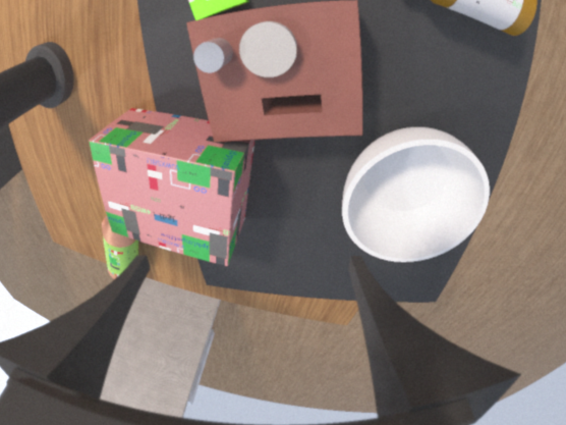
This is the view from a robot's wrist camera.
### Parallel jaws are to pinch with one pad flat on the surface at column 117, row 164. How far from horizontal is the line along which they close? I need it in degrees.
90

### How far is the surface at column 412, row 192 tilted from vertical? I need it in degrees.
90

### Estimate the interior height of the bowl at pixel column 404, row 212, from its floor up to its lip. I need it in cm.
6

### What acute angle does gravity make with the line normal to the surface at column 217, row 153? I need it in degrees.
90

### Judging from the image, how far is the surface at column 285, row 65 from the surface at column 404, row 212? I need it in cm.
22

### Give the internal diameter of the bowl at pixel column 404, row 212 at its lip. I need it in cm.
14

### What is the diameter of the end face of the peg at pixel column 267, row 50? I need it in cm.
4

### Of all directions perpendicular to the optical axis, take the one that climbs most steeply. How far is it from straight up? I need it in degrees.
49

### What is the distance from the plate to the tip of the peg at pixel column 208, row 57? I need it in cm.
2

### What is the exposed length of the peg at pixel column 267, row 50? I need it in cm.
1

